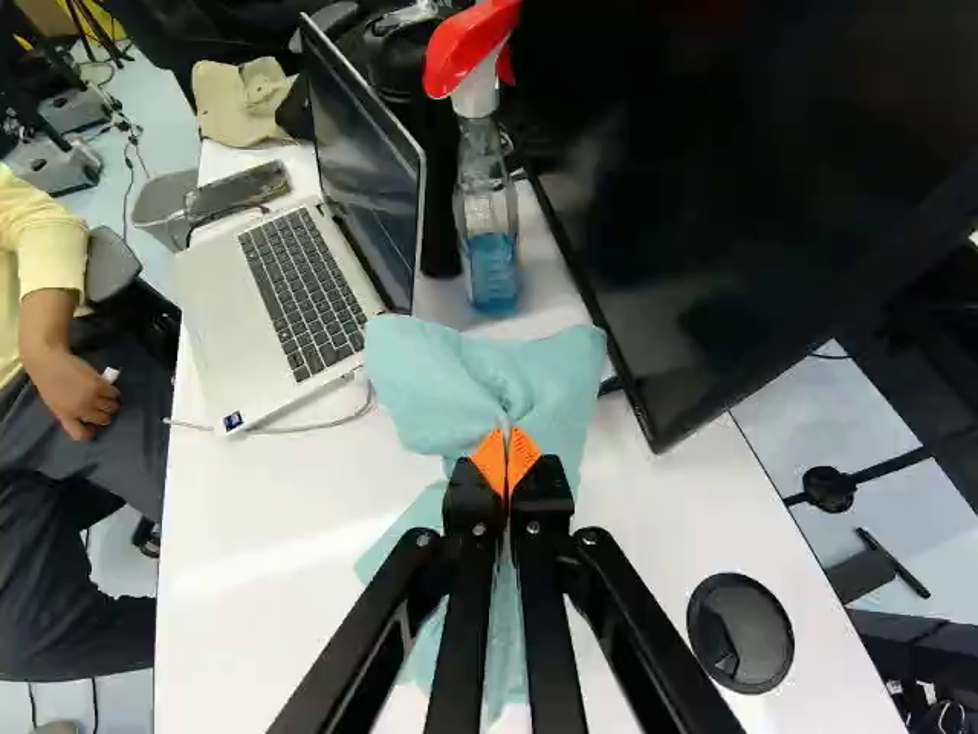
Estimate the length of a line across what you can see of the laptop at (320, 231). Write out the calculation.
Physical size ≈ 36.7 cm
Edges: (217, 430), (386, 106)
Size in the image = sqrt((386 - 217)^2 + (430 - 106)^2) = 365 px
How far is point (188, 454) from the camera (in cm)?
39.0
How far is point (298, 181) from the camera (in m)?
0.584
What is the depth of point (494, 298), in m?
0.433
